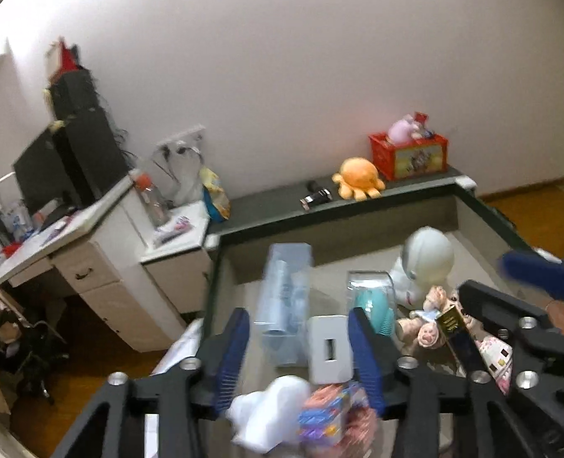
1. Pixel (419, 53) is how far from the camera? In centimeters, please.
89.0 centimeters
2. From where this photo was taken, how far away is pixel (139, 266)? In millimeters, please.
926 millimeters
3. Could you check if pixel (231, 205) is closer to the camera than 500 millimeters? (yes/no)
no
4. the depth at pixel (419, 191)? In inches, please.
9.8 inches
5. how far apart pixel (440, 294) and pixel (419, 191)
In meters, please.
0.136 meters
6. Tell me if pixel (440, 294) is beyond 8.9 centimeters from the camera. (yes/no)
yes
